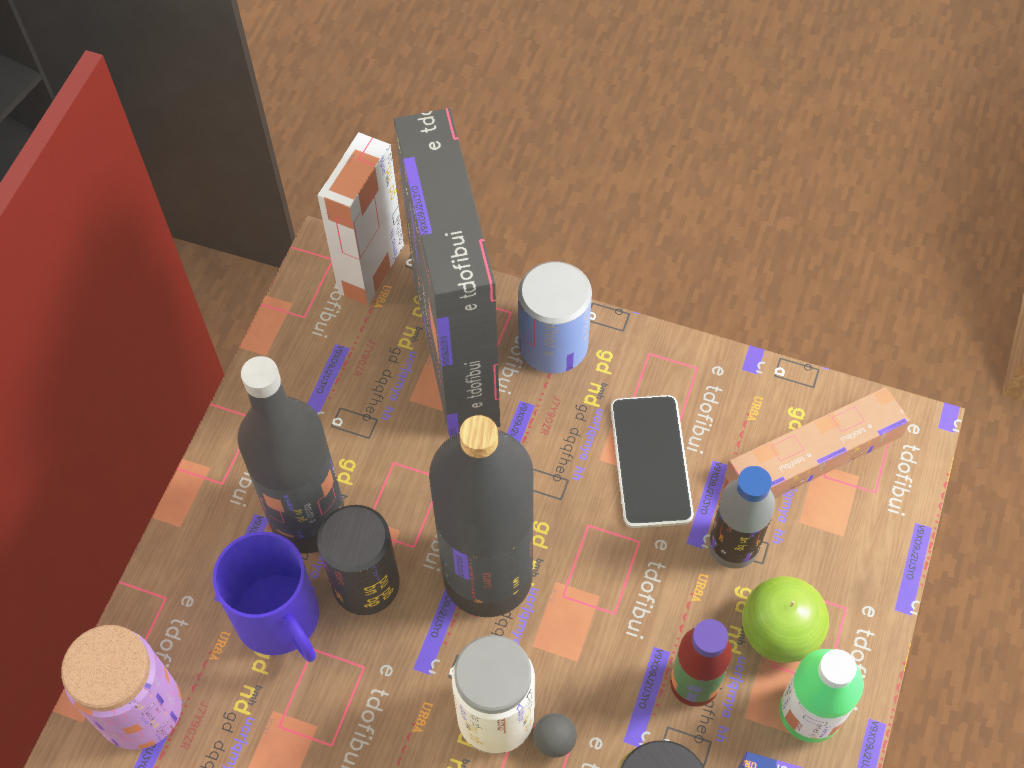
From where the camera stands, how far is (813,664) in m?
1.252

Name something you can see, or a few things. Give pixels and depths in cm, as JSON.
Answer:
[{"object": "can", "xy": [359, 559], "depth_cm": 129.2}]

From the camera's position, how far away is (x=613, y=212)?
2735 millimetres

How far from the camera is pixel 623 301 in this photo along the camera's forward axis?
103.92 inches

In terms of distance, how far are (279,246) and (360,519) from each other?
4.526 ft

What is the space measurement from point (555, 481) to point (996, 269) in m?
1.508

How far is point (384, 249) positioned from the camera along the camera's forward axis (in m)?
1.544

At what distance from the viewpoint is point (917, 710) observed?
2272 millimetres

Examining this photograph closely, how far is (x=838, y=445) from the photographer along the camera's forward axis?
1436 millimetres

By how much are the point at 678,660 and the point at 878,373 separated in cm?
139.6

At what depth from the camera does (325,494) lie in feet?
4.403

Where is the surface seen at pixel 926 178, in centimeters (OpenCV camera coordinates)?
(79.6, -39.4, 276.6)

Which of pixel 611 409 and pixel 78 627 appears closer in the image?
pixel 611 409

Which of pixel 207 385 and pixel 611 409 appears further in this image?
pixel 207 385

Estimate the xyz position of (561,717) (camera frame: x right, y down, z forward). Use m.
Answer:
(0.045, 0.303, 1.310)

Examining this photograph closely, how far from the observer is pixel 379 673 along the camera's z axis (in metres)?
1.367

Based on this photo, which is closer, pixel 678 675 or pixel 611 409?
pixel 678 675

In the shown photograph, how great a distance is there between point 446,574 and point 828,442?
40.6 cm
